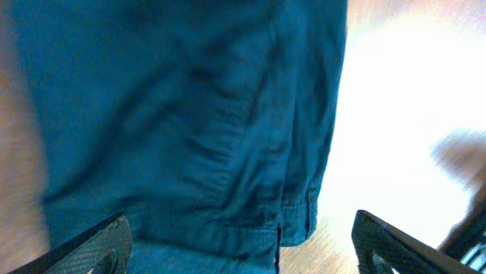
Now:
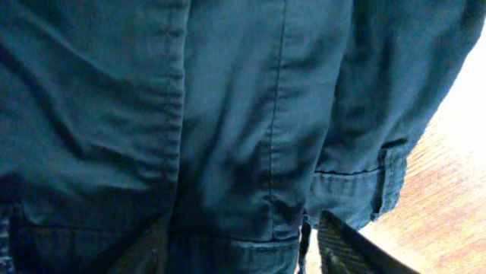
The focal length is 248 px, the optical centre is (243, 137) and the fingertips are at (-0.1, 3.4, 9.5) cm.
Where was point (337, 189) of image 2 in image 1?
[289, 215]
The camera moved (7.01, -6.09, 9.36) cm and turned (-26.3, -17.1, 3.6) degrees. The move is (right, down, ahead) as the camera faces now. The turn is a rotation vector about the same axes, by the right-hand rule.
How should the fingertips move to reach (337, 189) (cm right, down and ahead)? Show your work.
In image 1: (289, 215)
Lens distortion: small
With the camera's turn undone = (289, 215) rotated by (26.3, 17.1, -3.6) degrees = (372, 94)
Disparity in y = 94 − 189 = -95 px
Pixels from centre = 94 − 137 = -43 px
Depth = (focal length × move down − pixels from centre × move ahead) ÷ disparity = (248 × (-6.09) − (-43) × 9.36) ÷ (-95) = (-1510.32 − (-402.48)) ÷ (-95) = -1107.84 ÷ (-95) = 11.7 cm
Right of the camera = (x − centre x) × depth ÷ focal length = (337 − 243) × 11.7 ÷ 248 = 4.4 cm
Down from the camera = (y − centre y) × depth ÷ focal length = (189 − 137) × 11.7 ÷ 248 = 2.5 cm
From the fingertips = (right, down, depth) − fingertips = (4.4, 2.5, 11.7) − (-0.1, 3.4, 9.5) = (4.5, -0.9, 2.2) cm
If I closed now, would that point be between the fingertips? no
